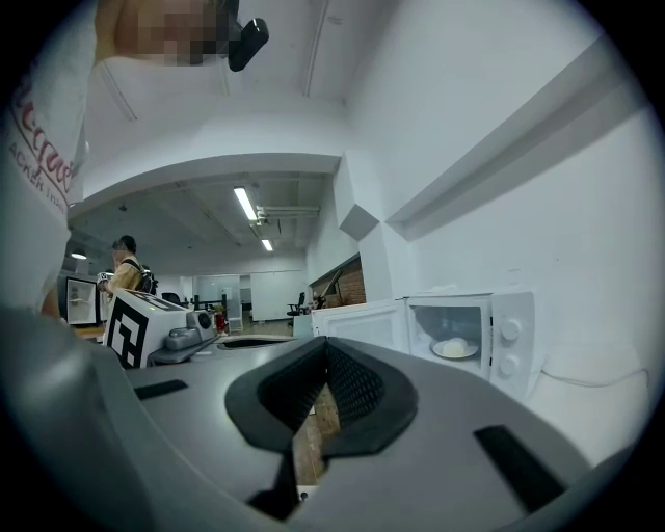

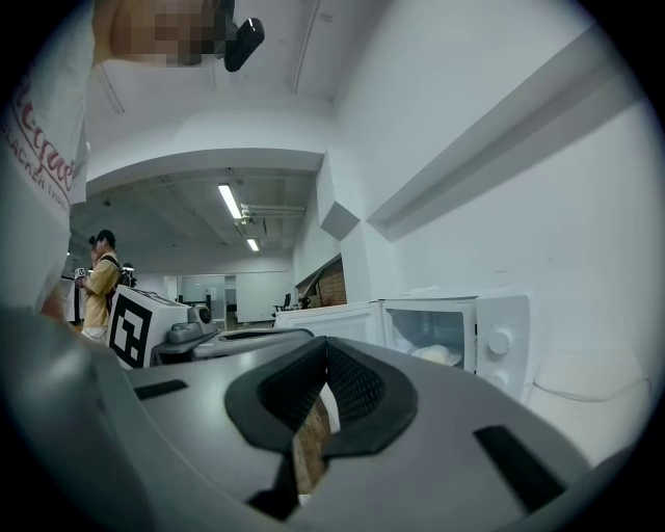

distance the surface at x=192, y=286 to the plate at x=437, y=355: 5.78m.
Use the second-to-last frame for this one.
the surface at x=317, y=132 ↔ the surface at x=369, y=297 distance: 1.51m.
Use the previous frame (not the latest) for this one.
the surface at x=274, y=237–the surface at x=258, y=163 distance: 3.71m.
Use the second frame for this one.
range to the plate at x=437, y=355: 0.36m.
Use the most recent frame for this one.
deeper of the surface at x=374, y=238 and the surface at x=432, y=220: The surface at x=374, y=238.
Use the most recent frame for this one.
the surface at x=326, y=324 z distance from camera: 0.48m.
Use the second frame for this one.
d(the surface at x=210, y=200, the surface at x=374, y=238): 3.74m.
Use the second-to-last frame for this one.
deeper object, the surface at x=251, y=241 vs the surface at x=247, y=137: The surface at x=251, y=241.
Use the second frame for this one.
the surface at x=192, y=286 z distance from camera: 3.89m.
